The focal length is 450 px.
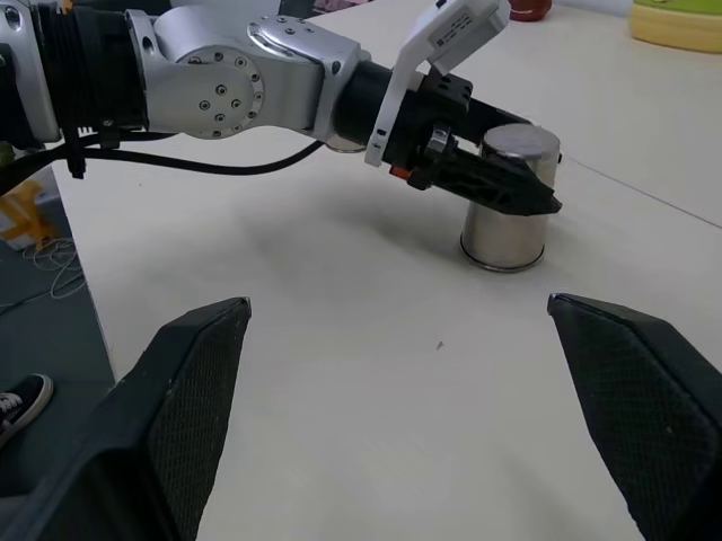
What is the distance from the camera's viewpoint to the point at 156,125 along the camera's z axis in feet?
0.77

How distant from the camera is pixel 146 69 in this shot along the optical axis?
213 millimetres

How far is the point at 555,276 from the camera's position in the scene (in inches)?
10.80

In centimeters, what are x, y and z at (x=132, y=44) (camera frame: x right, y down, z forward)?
(-10.7, -10.9, 21.3)

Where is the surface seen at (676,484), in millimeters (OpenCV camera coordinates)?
(46, 31, 63)

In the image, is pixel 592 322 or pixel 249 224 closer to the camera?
pixel 592 322

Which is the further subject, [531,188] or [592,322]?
[531,188]

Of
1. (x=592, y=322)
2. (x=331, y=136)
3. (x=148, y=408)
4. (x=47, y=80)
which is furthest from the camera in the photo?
(x=331, y=136)

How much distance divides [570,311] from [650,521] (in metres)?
0.04

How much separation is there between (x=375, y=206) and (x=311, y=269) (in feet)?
0.26

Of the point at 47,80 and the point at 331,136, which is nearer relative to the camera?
the point at 47,80

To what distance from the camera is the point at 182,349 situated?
0.07 meters

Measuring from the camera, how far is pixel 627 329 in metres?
0.07

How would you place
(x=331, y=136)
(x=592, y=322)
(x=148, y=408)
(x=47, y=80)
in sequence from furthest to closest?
(x=331, y=136) > (x=47, y=80) > (x=592, y=322) > (x=148, y=408)

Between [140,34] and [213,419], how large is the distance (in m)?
0.21

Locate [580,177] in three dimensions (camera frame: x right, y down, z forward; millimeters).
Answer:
(178, -73, 348)

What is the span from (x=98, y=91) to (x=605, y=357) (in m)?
0.24

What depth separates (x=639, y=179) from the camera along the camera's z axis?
34.1 centimetres

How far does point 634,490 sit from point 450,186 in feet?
0.65

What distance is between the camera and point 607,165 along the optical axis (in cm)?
35.9

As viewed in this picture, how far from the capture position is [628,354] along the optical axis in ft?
0.24

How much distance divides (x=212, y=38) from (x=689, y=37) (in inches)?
22.18

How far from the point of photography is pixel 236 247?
0.32m
